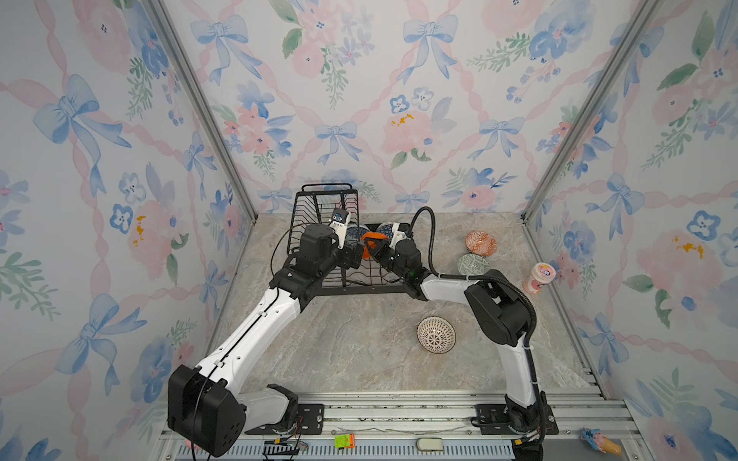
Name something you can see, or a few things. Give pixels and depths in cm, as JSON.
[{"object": "red patterned bowl", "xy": [481, 243], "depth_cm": 111.4}, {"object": "pink yogurt cup", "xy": [541, 273], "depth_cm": 91.8}]
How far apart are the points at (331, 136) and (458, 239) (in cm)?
62.1
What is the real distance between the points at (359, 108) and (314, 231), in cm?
53.6
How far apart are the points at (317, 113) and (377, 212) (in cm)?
46.3
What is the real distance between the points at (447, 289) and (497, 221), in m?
0.67
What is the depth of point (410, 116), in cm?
93.4
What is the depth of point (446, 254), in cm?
110.4
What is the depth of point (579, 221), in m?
0.96
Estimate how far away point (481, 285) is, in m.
0.61
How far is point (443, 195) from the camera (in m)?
1.19
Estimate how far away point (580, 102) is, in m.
0.89
